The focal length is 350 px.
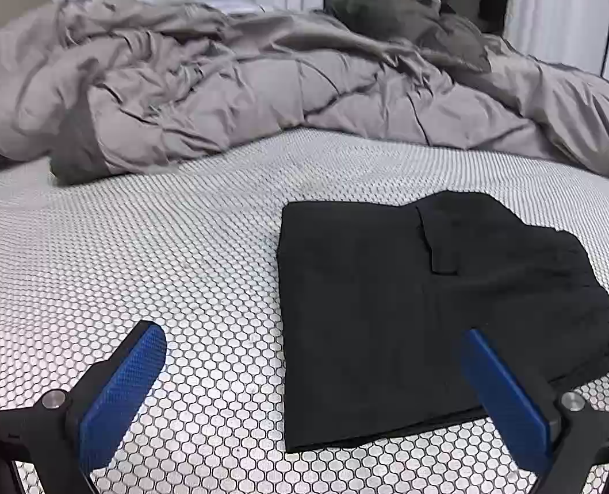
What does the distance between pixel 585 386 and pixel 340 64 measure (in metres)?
0.774

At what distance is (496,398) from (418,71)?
0.850 metres

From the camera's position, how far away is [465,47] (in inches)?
30.68

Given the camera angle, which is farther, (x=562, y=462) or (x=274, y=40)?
(x=274, y=40)

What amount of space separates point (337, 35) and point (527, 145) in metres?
0.529

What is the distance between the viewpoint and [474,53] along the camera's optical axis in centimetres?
76.9

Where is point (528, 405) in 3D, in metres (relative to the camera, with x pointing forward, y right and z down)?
(0.068, 0.054, 0.039)

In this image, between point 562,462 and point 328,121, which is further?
point 328,121

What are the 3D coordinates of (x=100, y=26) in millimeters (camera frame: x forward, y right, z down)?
(677, -534, -560)

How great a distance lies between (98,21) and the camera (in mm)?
670

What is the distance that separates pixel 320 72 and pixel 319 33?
5.16 inches

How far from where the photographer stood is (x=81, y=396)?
0.070 metres

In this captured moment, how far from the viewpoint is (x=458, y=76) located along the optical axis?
759 millimetres

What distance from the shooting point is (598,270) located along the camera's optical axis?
40.7cm

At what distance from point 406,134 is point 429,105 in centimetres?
10.0

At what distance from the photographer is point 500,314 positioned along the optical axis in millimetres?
309

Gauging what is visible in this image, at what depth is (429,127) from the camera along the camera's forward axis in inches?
27.85

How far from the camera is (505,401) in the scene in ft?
0.262

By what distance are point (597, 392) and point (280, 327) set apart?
333mm

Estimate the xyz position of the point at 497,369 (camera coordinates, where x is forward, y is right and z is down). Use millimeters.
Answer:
(86, 55, 36)
